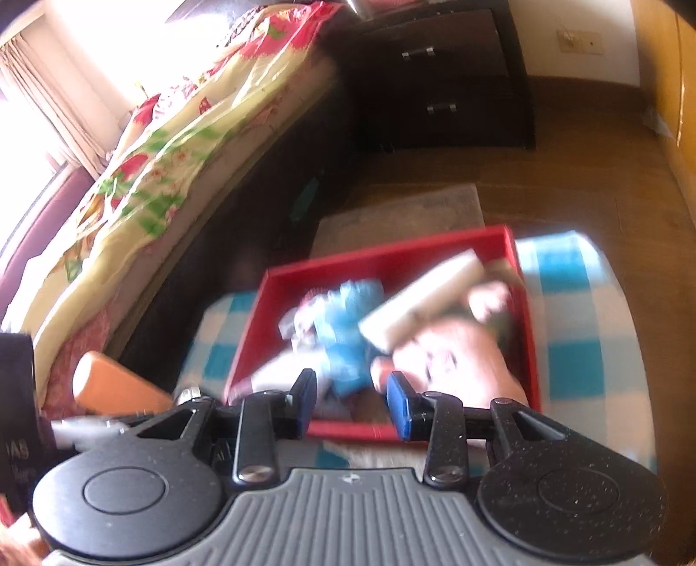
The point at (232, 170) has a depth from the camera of 62.5 centimeters.
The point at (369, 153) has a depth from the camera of 109.1 centimeters.
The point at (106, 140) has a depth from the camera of 194.7 centimeters.
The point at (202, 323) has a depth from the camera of 50.5 centimeters.
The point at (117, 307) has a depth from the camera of 46.4 centimeters.
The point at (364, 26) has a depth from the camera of 64.6 centimeters.
